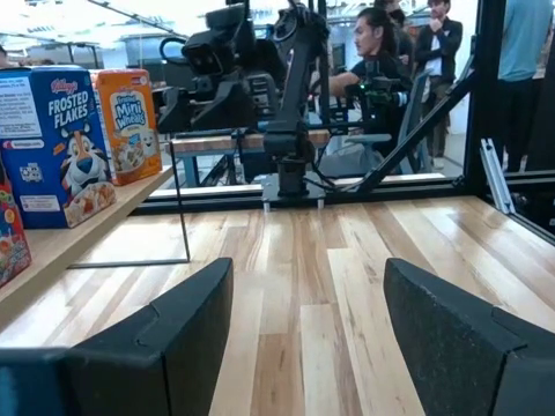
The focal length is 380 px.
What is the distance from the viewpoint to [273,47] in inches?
21.95

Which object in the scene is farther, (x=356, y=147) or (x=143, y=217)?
(x=356, y=147)

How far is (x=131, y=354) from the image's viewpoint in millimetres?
56

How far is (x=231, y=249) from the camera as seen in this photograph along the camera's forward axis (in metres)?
0.59

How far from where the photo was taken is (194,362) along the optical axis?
72 millimetres

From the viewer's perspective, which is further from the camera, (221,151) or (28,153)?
(221,151)

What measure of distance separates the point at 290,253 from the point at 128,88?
1.017ft

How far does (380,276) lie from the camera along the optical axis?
0.48 metres

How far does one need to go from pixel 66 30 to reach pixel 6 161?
14.416 ft

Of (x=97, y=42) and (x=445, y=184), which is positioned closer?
(x=445, y=184)

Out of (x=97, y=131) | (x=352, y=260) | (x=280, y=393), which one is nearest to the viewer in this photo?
(x=280, y=393)

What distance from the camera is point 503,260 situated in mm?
492

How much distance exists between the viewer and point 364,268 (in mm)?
503

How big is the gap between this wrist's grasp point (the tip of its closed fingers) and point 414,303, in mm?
31

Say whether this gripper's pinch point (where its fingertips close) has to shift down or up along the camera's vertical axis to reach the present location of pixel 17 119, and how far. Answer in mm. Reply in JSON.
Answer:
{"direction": "up", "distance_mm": 84}

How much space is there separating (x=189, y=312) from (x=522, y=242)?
1.969 feet

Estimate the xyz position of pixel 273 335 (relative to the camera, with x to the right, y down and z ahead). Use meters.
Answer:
(-0.004, 0.132, 0.385)

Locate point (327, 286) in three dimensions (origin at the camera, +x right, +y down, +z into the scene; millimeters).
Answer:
(63, 98, 468)

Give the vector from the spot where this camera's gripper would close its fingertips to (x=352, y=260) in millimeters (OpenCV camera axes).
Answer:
(94, 54, 418)

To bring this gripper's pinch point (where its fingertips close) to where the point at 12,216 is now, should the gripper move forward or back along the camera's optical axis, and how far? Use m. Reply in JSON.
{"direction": "forward", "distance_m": 0.116}

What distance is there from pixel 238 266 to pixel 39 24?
14.539 feet

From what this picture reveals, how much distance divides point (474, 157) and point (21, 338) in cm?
77.8

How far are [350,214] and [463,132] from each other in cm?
32.2

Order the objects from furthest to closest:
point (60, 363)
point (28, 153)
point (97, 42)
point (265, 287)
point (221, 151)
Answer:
point (97, 42), point (221, 151), point (265, 287), point (28, 153), point (60, 363)

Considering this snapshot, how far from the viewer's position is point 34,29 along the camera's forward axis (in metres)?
3.77

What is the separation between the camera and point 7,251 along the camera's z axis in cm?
22.0

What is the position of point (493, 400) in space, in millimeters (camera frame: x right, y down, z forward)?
(36, 32, 61)
